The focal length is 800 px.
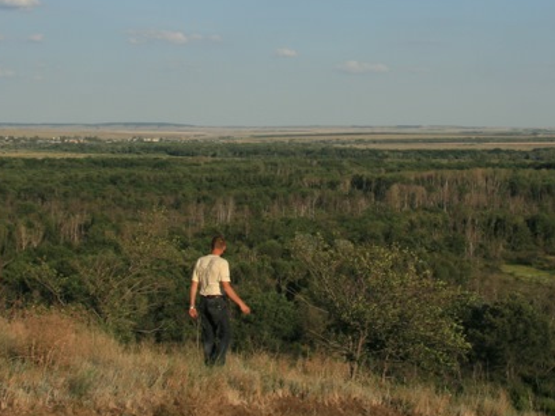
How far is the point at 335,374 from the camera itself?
10.7m

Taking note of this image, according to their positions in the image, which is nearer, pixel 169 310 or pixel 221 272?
pixel 221 272

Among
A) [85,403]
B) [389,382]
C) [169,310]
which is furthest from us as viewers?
[169,310]

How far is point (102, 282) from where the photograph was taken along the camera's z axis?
33.4 metres

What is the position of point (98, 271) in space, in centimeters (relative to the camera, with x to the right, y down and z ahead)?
(-783, 272, 3586)

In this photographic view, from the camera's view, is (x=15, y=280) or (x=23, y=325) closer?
(x=23, y=325)

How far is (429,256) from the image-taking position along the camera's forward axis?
56.4m

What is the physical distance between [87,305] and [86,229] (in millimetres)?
33662

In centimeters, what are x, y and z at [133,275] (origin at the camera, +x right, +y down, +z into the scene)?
(-620, 287, 3536)

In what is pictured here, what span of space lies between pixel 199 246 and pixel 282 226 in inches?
577

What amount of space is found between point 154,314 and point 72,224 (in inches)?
1139

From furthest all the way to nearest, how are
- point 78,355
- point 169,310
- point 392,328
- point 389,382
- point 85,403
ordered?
point 169,310
point 392,328
point 389,382
point 78,355
point 85,403

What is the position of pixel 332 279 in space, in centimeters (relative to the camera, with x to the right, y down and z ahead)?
(211, 267, 3053)

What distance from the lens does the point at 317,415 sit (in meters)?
9.10

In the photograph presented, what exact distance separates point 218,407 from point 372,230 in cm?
6117

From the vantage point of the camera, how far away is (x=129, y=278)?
34839mm

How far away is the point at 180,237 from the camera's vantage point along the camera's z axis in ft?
189

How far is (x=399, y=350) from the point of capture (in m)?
26.8

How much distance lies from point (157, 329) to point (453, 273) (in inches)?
1097

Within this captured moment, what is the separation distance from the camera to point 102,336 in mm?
10705

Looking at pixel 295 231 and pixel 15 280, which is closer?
pixel 15 280

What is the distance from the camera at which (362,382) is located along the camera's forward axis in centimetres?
1081

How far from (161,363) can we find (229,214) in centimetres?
7119
